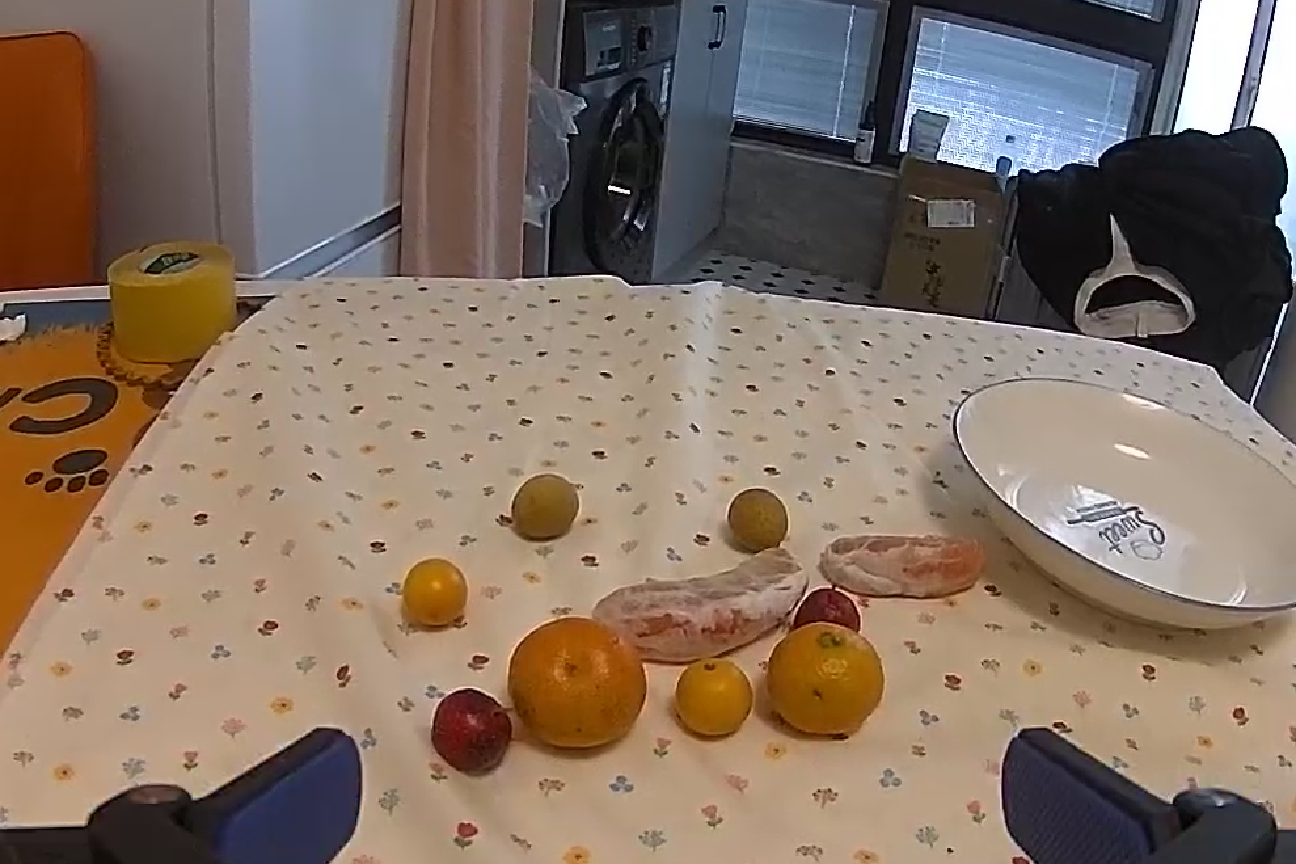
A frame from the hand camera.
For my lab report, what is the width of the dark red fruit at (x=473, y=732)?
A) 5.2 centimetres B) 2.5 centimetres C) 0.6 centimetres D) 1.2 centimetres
B
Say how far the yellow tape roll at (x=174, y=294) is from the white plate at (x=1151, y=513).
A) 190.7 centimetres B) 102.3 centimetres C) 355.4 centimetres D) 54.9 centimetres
D
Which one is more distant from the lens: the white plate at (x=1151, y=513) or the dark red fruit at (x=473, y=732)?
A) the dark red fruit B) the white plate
B
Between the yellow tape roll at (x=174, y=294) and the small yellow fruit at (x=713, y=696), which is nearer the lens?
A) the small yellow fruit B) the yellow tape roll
A
